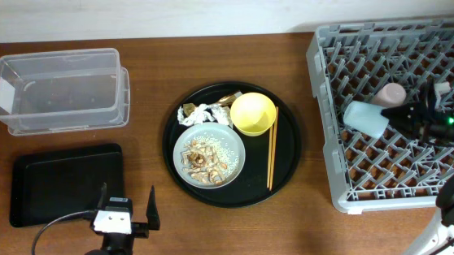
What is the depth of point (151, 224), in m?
0.738
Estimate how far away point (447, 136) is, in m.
0.763
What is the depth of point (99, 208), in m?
0.761
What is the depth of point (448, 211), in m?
0.564
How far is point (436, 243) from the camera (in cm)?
59.3
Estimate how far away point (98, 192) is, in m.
0.745
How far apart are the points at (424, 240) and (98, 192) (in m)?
0.600
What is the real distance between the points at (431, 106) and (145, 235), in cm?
64.6
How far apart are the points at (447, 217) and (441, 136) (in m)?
0.268
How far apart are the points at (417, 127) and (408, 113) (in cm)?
6.9
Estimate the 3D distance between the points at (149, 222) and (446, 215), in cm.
51.2
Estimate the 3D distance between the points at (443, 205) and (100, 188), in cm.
61.3
